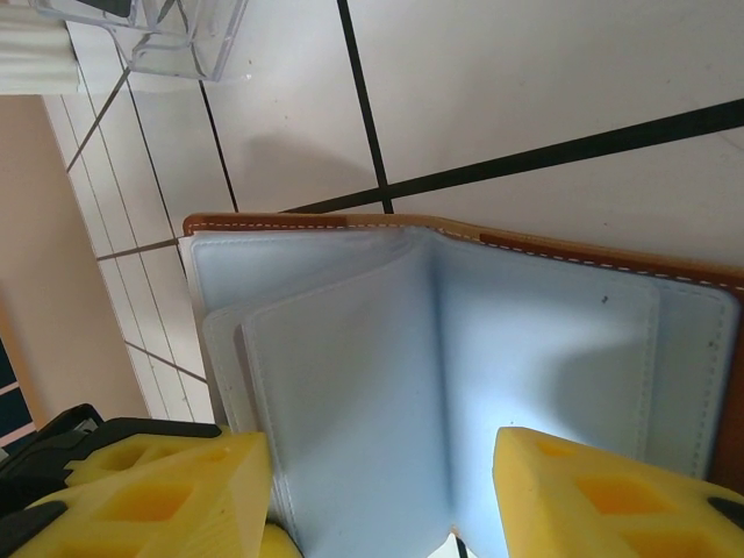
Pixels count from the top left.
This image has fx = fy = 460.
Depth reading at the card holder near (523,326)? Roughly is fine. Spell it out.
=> four inches
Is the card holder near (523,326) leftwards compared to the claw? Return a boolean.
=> false
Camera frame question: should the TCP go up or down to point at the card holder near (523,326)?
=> up
